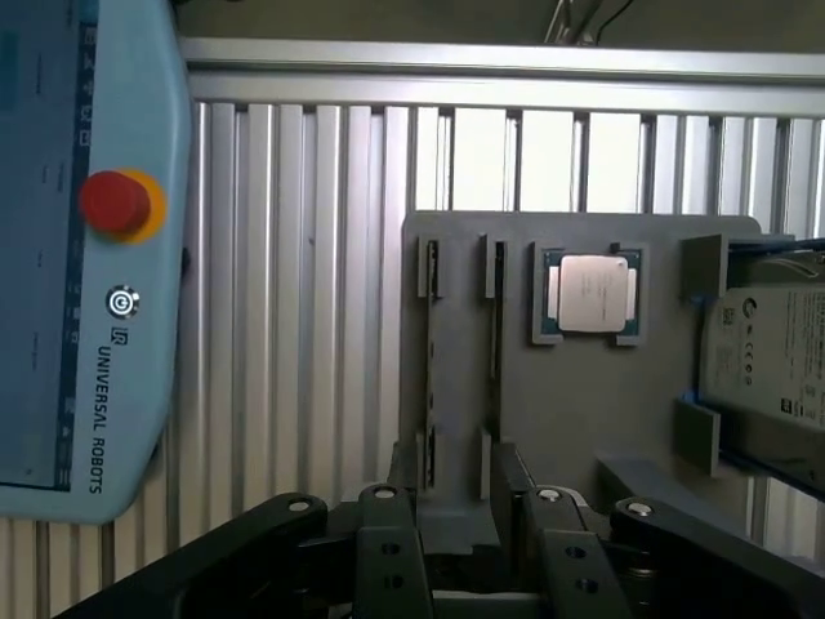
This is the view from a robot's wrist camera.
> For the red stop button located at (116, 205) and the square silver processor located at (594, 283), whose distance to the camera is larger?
the square silver processor
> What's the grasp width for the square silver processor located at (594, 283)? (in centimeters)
approx. 3.9 cm
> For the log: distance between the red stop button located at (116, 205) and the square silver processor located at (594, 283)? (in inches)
approx. 9.7 in
